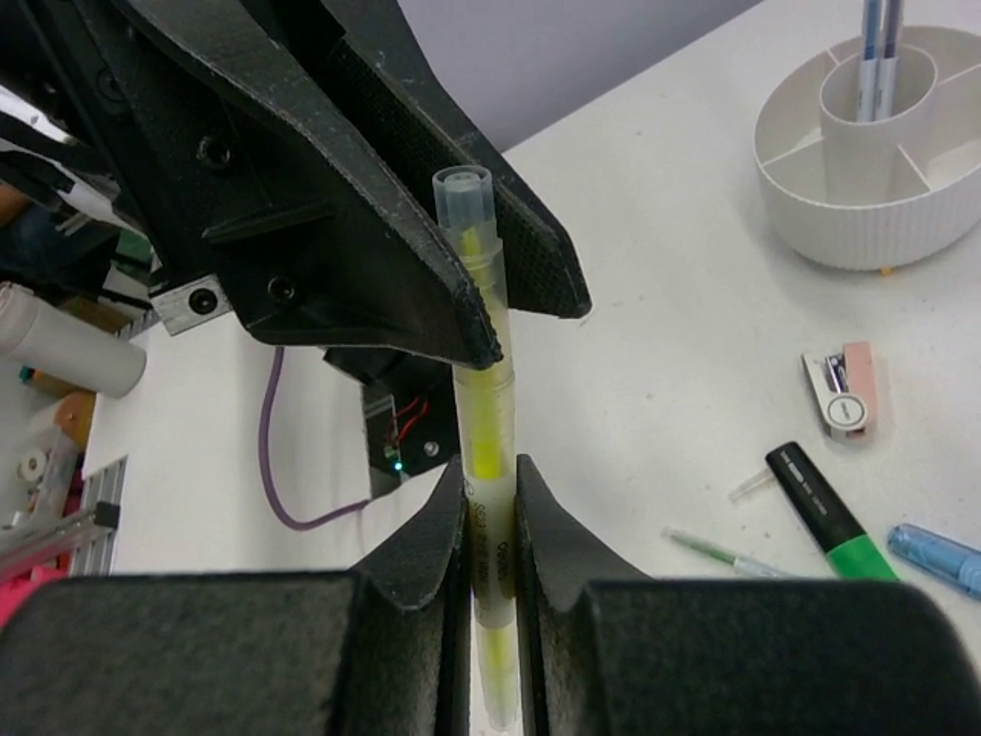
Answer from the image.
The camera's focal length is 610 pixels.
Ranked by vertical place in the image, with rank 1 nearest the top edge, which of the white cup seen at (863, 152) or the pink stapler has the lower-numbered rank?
The white cup.
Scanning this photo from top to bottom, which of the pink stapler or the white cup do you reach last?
The pink stapler.
